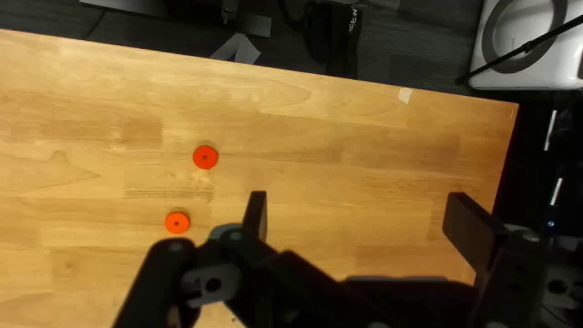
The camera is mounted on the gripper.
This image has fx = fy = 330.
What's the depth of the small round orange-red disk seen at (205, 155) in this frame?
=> About 51.7 cm.
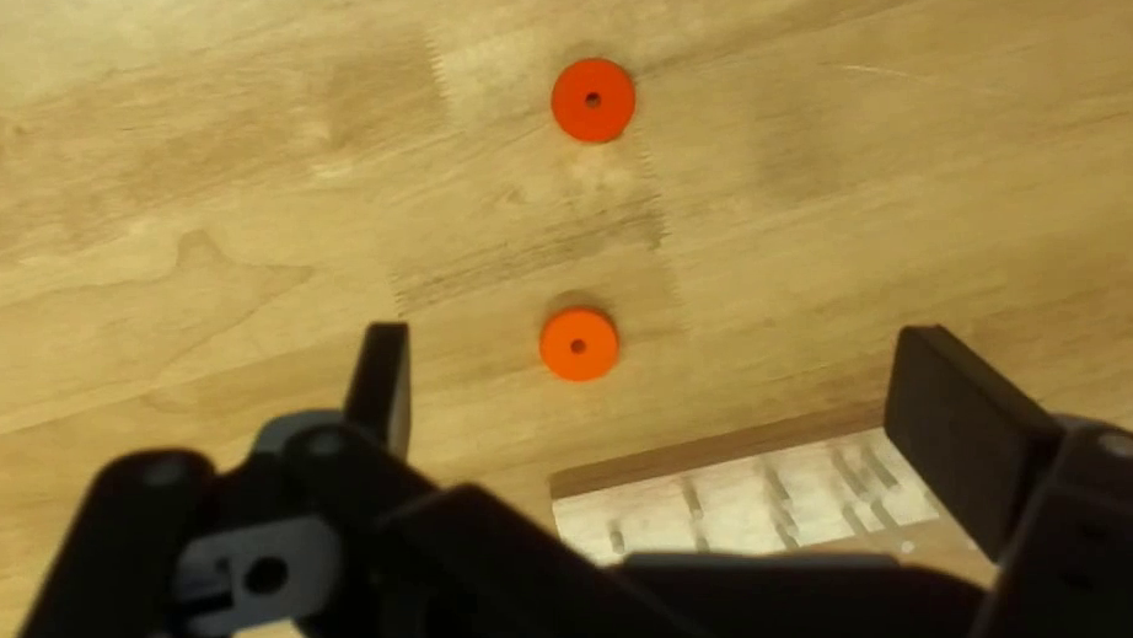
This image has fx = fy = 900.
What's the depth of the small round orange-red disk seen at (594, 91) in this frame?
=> About 39.9 cm.
